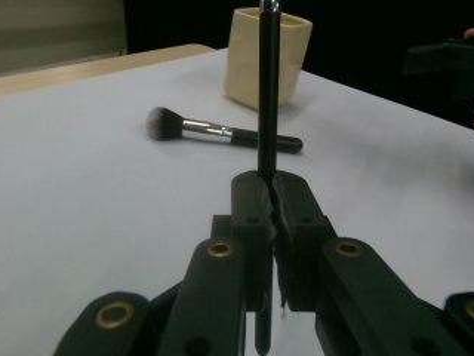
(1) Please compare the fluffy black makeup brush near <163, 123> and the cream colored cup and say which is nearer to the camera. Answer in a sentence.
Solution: The fluffy black makeup brush is closest.
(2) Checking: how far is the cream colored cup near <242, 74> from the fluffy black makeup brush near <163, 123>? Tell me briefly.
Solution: Roughly 5.4 inches.
